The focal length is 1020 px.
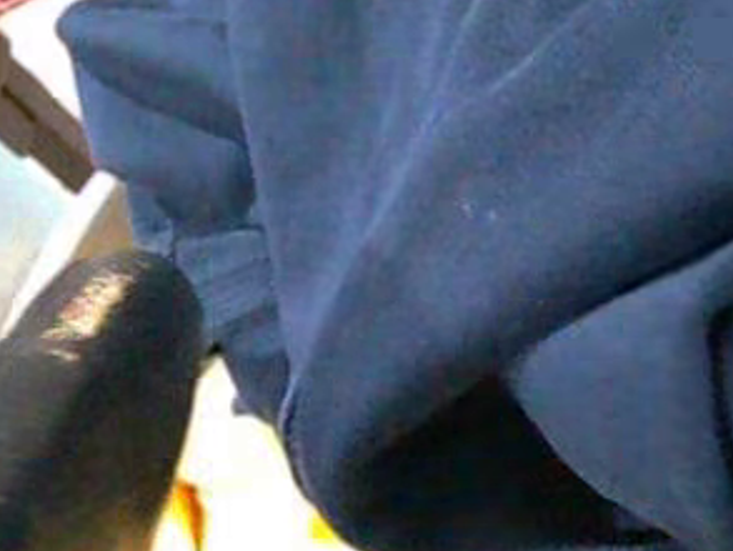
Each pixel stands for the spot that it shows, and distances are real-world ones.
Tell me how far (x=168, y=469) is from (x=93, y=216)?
254mm

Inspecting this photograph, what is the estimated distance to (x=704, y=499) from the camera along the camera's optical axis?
0.09m

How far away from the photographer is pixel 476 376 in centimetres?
11.5

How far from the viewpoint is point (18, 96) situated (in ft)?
2.73

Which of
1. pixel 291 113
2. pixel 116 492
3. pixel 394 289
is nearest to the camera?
pixel 116 492

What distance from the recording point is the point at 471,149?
0.11 m

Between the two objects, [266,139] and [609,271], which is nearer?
[609,271]

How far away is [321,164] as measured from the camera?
0.16m

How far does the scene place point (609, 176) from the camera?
0.320 feet

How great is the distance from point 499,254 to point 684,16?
31 millimetres

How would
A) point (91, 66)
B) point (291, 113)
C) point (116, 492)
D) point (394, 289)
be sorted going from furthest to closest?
point (91, 66) > point (291, 113) > point (394, 289) > point (116, 492)

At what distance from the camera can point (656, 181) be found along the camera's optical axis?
0.309 ft

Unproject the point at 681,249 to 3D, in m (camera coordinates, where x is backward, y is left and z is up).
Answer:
(-0.093, -0.030, 0.002)

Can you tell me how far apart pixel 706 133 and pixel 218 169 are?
138mm

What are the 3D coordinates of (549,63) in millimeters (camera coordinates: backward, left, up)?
(-107, -20, 23)

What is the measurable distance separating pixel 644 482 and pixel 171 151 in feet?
0.50

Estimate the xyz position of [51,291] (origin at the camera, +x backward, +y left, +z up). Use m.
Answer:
(-0.090, 0.027, -0.001)

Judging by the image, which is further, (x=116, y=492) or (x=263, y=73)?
(x=263, y=73)

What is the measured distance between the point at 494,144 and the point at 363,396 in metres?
0.04

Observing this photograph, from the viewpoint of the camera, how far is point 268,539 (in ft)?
0.76

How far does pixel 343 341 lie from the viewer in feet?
0.41

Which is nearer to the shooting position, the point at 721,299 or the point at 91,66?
the point at 721,299
